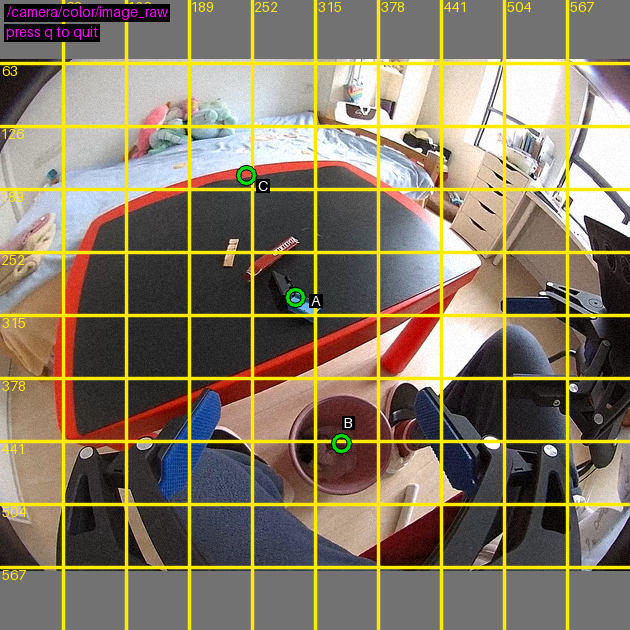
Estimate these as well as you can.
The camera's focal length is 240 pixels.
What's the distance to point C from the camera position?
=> 470 mm
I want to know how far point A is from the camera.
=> 258 mm
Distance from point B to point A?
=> 486 mm
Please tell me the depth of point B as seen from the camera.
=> 591 mm
